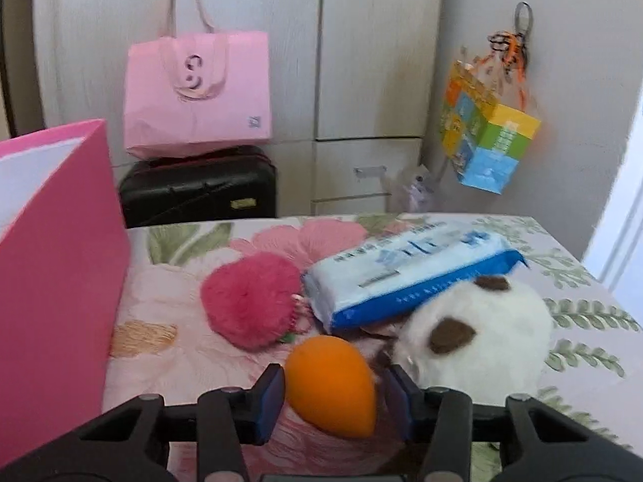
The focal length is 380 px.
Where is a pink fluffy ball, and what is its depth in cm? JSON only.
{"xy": [250, 299], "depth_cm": 19.4}
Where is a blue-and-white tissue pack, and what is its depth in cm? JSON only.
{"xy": [407, 277], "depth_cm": 19.2}
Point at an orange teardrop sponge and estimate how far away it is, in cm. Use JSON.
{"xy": [331, 385], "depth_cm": 15.3}
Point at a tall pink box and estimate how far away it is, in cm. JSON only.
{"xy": [26, 287], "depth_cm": 10.3}
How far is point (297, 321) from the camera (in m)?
0.22
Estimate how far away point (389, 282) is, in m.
0.19
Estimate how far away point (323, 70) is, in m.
0.84
